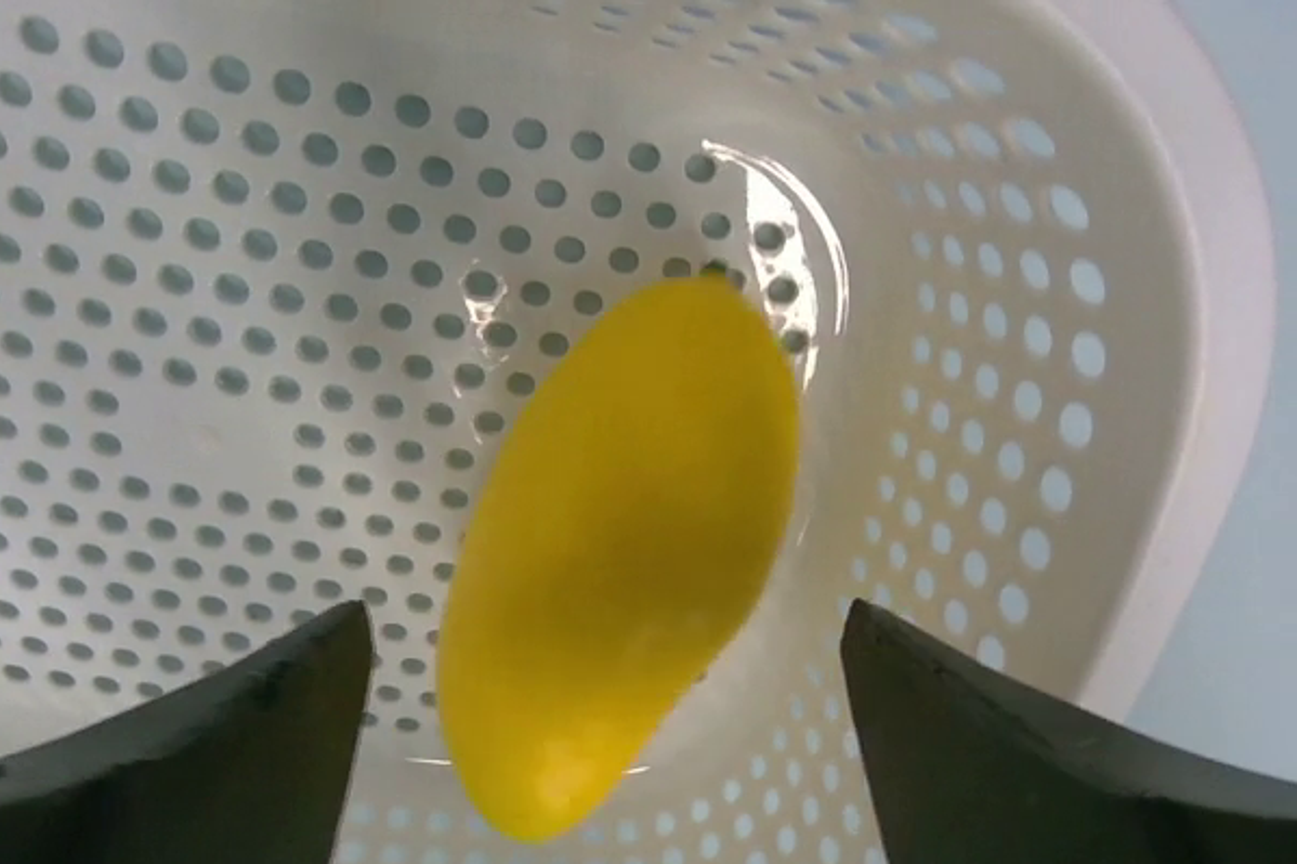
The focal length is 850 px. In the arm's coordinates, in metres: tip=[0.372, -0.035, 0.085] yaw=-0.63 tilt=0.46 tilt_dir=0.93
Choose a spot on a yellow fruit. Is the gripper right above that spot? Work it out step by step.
Yellow fruit: pixel (631, 518)
Where the gripper would land: (607, 597)
Gap right in the image: about 0.004 m
Gap up in the image: about 0.014 m
Image right, in the arm's axes = (cos(yaw), sin(yaw)) = (cos(-0.63), sin(-0.63)) = (0.808, -0.589)
Image up, in the arm's axes = (-sin(yaw), cos(yaw)) = (0.589, 0.808)
Move = gap right * image right + gap up * image up = 0.004 * (0.808, -0.589) + 0.014 * (0.589, 0.808) = (0.011, 0.009) m
Goal = tip + move = (0.372, -0.035) + (0.011, 0.009) = (0.383, -0.026) m
Length of the move = sqrt(0.011^2 + 0.009^2) = 0.014 m
Lined up (within 0.02 m)? 0.014 < 0.02, so yes
